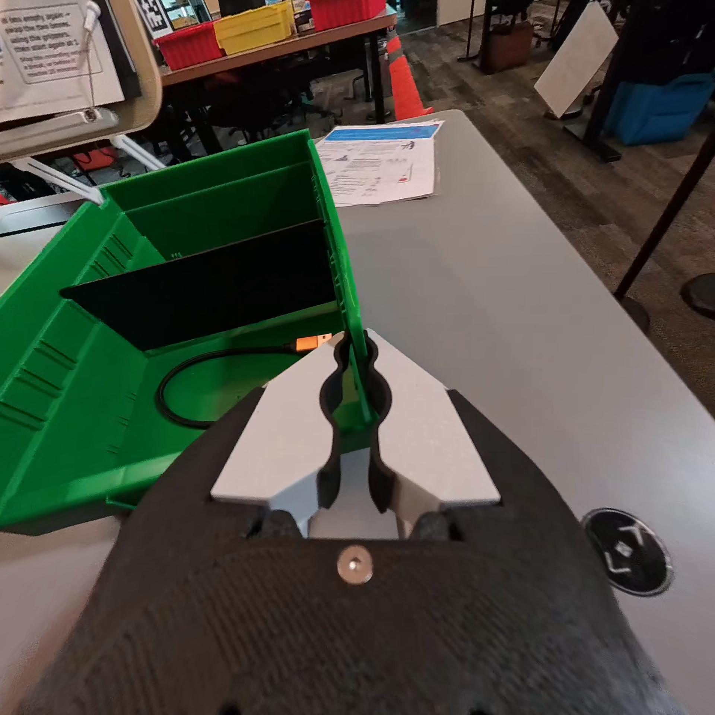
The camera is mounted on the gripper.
For the spot at pixel (599, 493) versus the spot at pixel (674, 149), the deeper object is the spot at pixel (674, 149).
The range from the camera to the spot at pixel (644, 260) is 87.6 centimeters.
A string stretched from the spot at pixel (599, 493) to the spot at pixel (644, 260) would measure 107.3 centimeters.
Looking through the camera, the spot at pixel (148, 272) is about 21.5 centimeters away.
Between the spot at pixel (149, 506) and the spot at pixel (446, 293), the more distant from the lens is the spot at pixel (446, 293).
